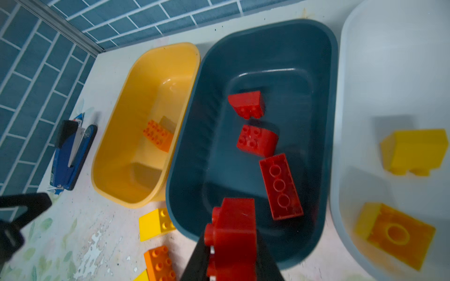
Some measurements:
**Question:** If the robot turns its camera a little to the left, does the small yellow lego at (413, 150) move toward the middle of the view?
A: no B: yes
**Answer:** A

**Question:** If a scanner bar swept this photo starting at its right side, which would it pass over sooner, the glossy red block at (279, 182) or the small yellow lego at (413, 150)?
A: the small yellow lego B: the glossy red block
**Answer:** A

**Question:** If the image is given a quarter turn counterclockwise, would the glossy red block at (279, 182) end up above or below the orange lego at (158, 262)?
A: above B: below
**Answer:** A

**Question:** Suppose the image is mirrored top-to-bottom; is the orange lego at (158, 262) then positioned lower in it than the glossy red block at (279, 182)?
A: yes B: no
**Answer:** B

